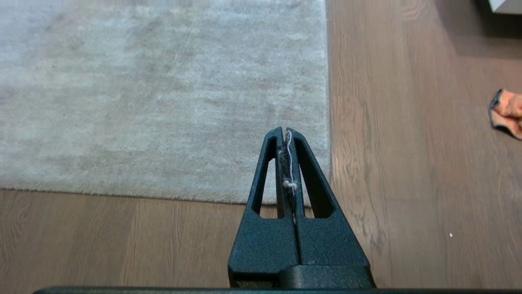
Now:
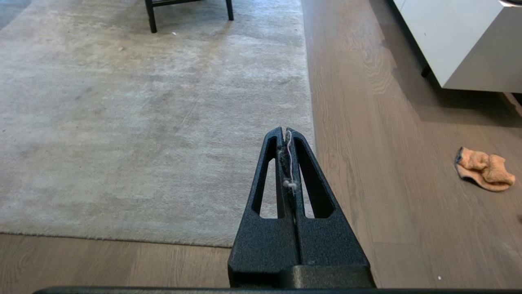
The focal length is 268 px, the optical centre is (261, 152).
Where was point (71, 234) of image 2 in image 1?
[65, 189]
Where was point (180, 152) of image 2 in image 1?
[174, 96]
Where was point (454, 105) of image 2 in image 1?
[502, 34]
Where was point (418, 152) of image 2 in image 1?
[447, 96]
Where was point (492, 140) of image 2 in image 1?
out of view
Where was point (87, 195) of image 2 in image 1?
[76, 147]
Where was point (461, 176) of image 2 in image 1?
[493, 124]
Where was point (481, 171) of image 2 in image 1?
[518, 119]
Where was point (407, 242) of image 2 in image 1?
[422, 199]
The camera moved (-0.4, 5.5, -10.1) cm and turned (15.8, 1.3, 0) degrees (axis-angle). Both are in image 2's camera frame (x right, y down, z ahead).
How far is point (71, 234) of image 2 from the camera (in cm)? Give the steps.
Same point in image 1: (65, 189)
Lens distortion: small
With the camera's turn undone = (65, 189) rotated by (-15.8, -1.3, 0) degrees = (39, 271)
Disparity in y = 271 − 234 = 37 px
Pixels from centre = 271 − 152 = 119 px
Depth = (focal length × move down − pixels from centre × move ahead) / disparity = (268 × 5.5 − 119 × (-10.1)) / 37 = (1474 − (-1201.9)) / 37 = 2675.9 / 37 = 72.3 cm
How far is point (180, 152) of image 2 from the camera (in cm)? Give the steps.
Same point in image 1: (174, 96)
Lens distortion: small
With the camera's turn undone = (174, 96) rotated by (-15.8, -1.3, 0) degrees = (169, 171)
Disparity in y = 171 − 152 = 19 px
Pixels from centre = 171 − 152 = 19 px
Depth = (focal length × move down − pixels from centre × move ahead) / disparity = (268 × 5.5 − 19 × (-10.1)) / 19 = (1474 − (-191.9)) / 19 = 1665.9 / 19 = 87.7 cm
